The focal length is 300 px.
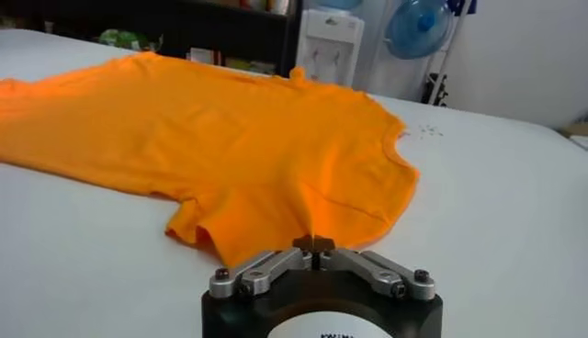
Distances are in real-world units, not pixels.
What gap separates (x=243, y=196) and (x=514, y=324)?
0.744 ft

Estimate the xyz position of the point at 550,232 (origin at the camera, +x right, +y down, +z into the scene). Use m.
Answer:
(0.258, 0.064, 0.303)

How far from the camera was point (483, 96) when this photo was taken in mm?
1844

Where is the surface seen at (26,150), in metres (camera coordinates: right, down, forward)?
(-0.270, -0.020, 0.297)

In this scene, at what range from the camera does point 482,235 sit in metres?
0.28

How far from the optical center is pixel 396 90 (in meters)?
1.90

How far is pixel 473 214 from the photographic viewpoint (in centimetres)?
31.3

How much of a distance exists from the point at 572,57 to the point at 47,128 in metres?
2.33

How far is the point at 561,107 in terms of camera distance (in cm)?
181.2

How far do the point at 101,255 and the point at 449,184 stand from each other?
0.36m

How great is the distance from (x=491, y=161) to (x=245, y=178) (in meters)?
0.36

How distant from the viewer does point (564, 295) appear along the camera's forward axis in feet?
0.77

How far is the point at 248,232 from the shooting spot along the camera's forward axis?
25.5 centimetres

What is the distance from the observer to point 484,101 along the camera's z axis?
1.86 meters

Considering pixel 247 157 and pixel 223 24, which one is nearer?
pixel 247 157

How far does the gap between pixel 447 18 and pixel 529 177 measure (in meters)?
1.18

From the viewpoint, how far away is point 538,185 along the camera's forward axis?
1.290ft

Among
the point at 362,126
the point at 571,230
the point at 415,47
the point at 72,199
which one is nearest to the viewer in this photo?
the point at 72,199

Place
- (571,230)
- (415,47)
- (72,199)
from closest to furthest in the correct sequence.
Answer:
(72,199), (571,230), (415,47)

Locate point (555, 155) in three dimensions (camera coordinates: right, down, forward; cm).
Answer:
(42.3, -2.4, 49.0)

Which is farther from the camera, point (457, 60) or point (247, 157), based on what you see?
point (457, 60)

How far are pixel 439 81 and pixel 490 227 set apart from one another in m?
1.45
